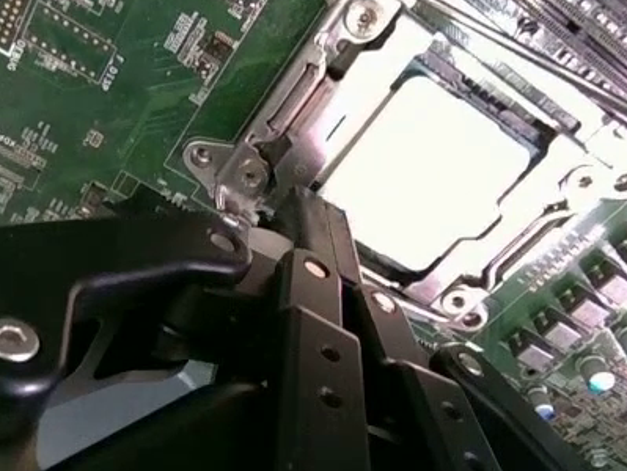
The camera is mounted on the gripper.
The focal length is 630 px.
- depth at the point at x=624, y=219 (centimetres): 17
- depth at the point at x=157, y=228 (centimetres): 11
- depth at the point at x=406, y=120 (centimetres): 15
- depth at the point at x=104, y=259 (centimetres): 9
